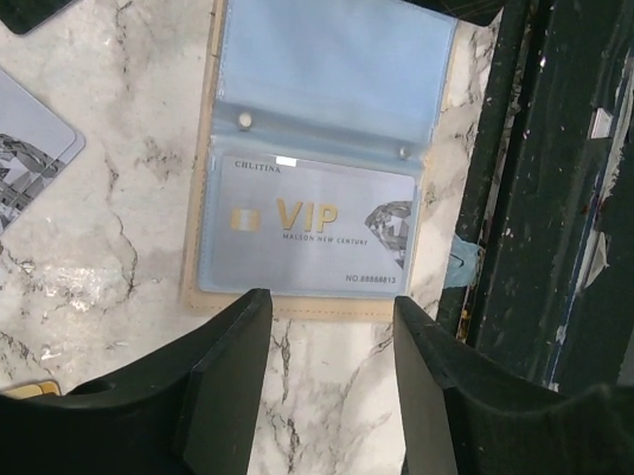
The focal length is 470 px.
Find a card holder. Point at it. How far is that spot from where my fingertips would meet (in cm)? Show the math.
Where the fingertips would meet: at (328, 308), depth ~ 14.9 cm
Card holder: at (327, 75), depth ~ 18.5 cm
Forward = object depth - fingertip depth = 18.5 - 14.9 = 3.6 cm
Right of the fingertips ~ -0.2 cm
Down from the fingertips ~ -8.8 cm
Total distance = sqrt(forward**2 + right**2 + down**2) = sqrt(3.6**2 + (-0.2)**2 + (-8.8)**2) = 9.5 cm
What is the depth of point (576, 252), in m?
0.272
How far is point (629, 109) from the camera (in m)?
0.261
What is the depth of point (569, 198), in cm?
26.2
